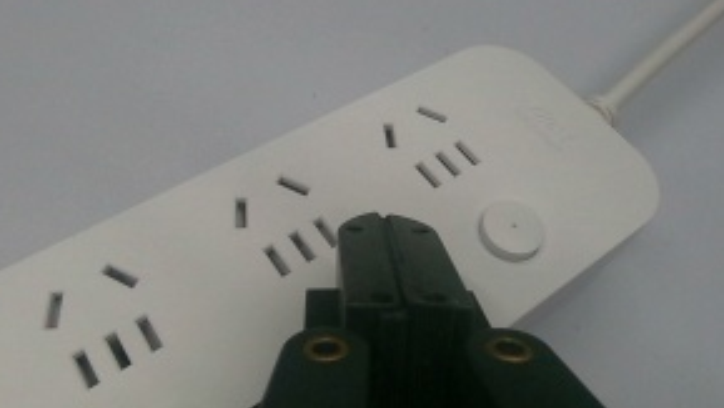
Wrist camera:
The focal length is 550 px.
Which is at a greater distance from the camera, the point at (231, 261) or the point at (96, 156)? The point at (96, 156).
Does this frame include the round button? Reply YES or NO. YES.
